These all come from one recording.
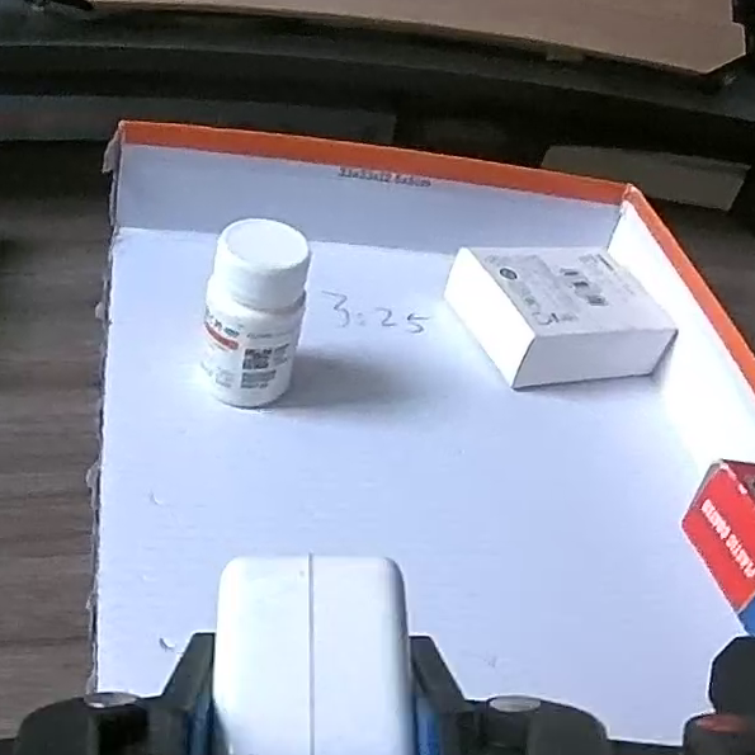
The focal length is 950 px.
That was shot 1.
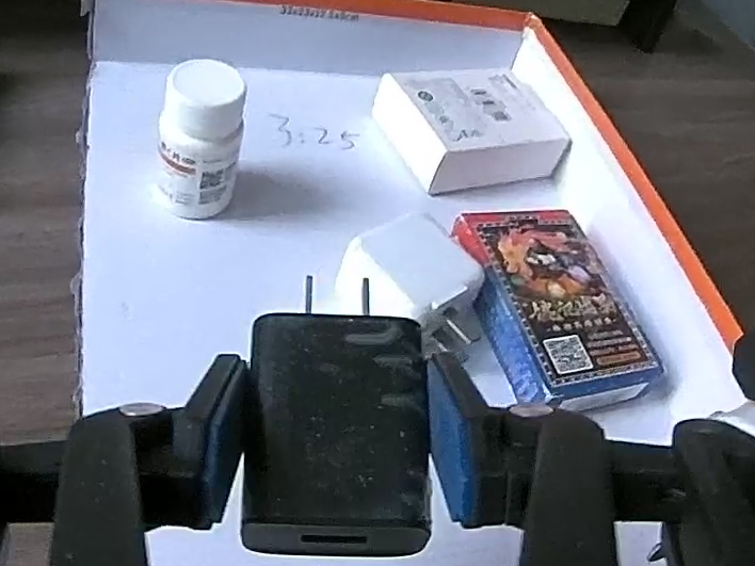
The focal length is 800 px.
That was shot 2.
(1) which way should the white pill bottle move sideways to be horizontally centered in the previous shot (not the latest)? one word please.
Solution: right
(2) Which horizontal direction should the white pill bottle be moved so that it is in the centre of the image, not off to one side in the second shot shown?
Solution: right
